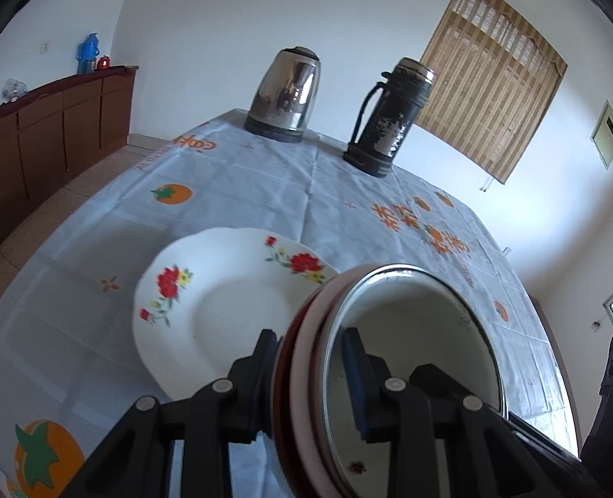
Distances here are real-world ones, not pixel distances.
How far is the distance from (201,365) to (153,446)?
4.72 inches

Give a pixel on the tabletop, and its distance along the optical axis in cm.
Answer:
(240, 192), 37.0 cm

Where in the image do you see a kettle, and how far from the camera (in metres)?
[285, 97], 0.548 metres

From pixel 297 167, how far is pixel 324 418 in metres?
0.497

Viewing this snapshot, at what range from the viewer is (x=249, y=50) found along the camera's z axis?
147.0 cm

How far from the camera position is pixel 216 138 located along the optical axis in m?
0.502

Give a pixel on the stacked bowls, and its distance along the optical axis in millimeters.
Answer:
(402, 362), 129 millimeters

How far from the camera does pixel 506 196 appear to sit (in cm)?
184.0

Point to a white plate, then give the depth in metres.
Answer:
(232, 303), 0.213 metres

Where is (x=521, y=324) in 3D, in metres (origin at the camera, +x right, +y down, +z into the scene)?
(0.472, 0.153, 0.408)

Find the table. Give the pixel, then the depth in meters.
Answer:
[275,184], 0.423 meters

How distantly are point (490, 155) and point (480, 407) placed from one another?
235.3 centimetres

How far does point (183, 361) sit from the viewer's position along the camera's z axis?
0.484 ft

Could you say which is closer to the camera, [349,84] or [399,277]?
[399,277]

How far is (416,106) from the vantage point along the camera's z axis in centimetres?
53.0

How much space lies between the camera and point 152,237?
0.817 feet

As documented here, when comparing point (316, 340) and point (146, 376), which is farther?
point (146, 376)

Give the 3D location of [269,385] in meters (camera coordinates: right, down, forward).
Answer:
(-0.013, 0.046, 0.079)

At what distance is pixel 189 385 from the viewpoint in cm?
13.3

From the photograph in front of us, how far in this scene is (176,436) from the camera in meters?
0.059

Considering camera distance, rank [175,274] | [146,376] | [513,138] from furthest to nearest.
1. [513,138]
2. [175,274]
3. [146,376]

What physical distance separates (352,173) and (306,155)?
0.378ft

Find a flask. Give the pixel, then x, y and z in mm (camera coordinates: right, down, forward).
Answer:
[385, 120], at (190, -316, 559)
